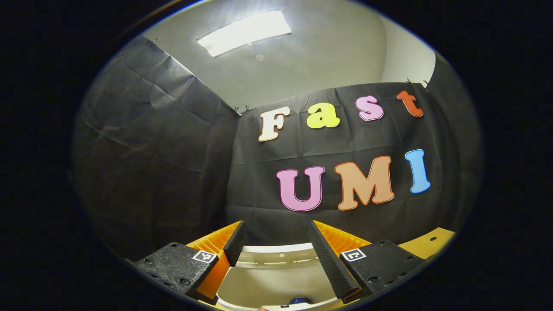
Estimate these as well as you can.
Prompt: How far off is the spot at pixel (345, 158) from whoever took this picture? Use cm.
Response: 67.9 cm

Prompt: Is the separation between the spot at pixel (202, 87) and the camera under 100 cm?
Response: yes

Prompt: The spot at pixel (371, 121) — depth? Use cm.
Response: 65.1 cm

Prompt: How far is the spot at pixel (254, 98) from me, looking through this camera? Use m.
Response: 1.691 m

